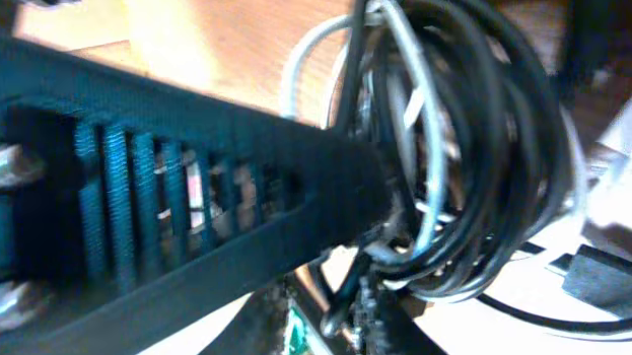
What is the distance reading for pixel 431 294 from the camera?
0.101 metres

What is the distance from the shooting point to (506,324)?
0.134 metres

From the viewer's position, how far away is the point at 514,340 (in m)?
0.134

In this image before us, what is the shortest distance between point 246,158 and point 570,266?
0.355 ft

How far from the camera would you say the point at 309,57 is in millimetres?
181

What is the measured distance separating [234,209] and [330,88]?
0.130 m

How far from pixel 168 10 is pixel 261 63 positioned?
244 millimetres

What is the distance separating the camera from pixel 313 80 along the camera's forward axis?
186mm

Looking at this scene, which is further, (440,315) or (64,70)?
(440,315)

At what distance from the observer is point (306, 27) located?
6.76 inches

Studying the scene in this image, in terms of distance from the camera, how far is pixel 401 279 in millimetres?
97

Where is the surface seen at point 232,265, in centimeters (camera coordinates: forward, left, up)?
(5.7, 1.4, -1.5)

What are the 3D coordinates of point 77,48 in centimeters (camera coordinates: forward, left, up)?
(69.8, 51.5, 27.9)

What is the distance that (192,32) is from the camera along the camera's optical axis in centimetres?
34.9

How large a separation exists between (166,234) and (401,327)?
0.156 feet

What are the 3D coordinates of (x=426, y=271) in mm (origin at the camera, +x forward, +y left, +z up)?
(95, -32, -27)

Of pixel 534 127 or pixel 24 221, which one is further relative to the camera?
pixel 534 127

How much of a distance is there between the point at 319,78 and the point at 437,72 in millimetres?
94

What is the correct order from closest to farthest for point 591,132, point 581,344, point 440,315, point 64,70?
point 64,70, point 591,132, point 581,344, point 440,315

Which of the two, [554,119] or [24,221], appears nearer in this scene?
[24,221]

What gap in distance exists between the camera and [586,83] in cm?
8.2

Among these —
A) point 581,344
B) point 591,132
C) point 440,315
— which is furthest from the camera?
point 440,315

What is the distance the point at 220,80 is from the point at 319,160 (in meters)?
0.302
